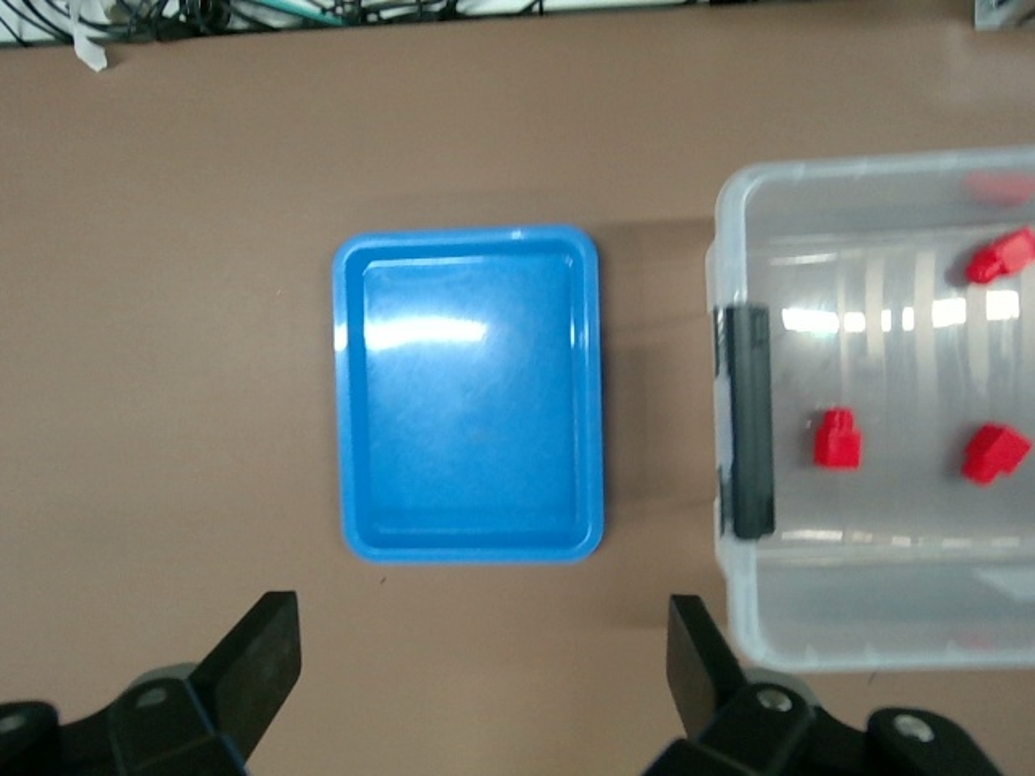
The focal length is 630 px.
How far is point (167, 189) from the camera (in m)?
0.66
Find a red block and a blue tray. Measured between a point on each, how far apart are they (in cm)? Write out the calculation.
Red block: at (838, 440), depth: about 59.6 cm
Blue tray: at (469, 327), depth: about 64.8 cm
Difference across the image: about 37.4 cm
Depth difference = 64.8 - 59.6 = 5.2 cm
Straight-line distance = sqrt(difference across the image^2 + depth difference^2) = sqrt(37.4^2 + 5.2^2) = 37.8 cm
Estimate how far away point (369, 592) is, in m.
0.67
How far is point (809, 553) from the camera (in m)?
0.64
